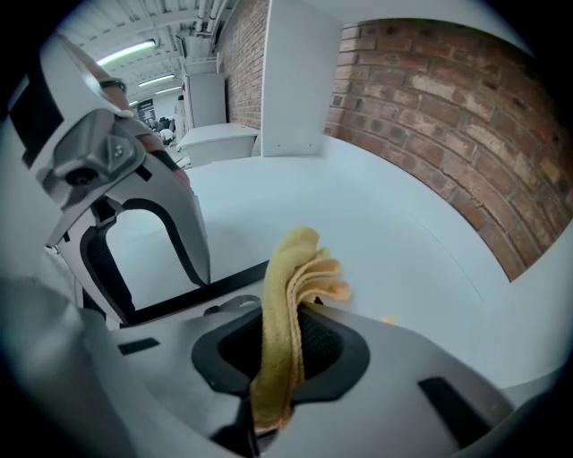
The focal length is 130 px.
(1) What depth would a depth sensor at the camera report for the yellow cloth seen at (291, 267)?
Solution: 10.6 centimeters
(2) Estimate depth: the surface at (222, 307).
Solution: 10.7 centimeters
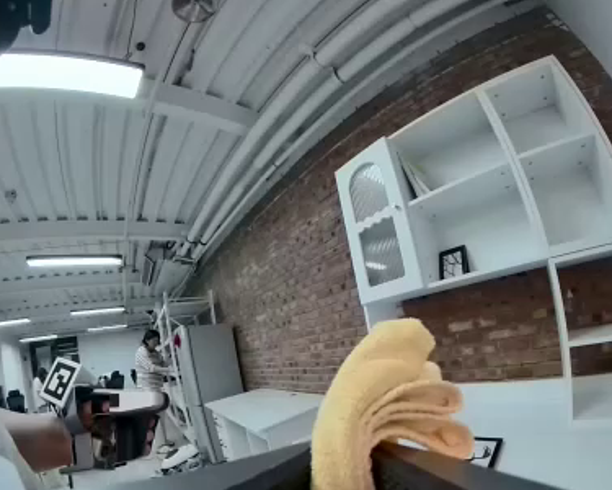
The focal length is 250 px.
(3) What depth would a depth sensor at the camera report for the surface at (536, 224)?
Solution: 55.2 centimeters
(4) Estimate depth: the cloth seen at (359, 479).
Solution: 5.8 centimeters
